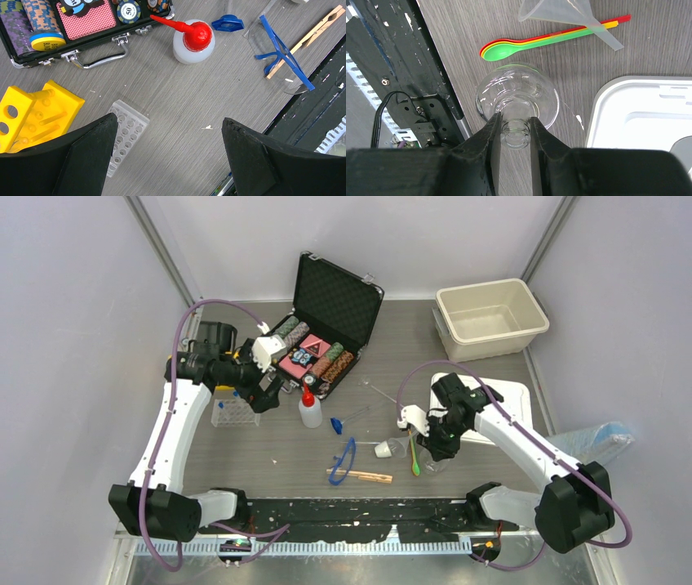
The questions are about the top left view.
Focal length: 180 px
The left/right displacement of the red-capped white squeeze bottle at (191, 41) relative to the tool tip is 25 millimetres right.
The along-axis distance from the fingertips to the wooden clamp at (310, 34) works out to 216 millimetres.
The distance separating the yellow plastic tube rack at (37, 115) from the fingertips is 330 millimetres.
The lateral move that lines the hand up with the wooden clamp at (310, 34) is 260 millimetres right.
The gripper's remaining advance to be level with the red-capped white squeeze bottle at (191, 41) is 97 millimetres.
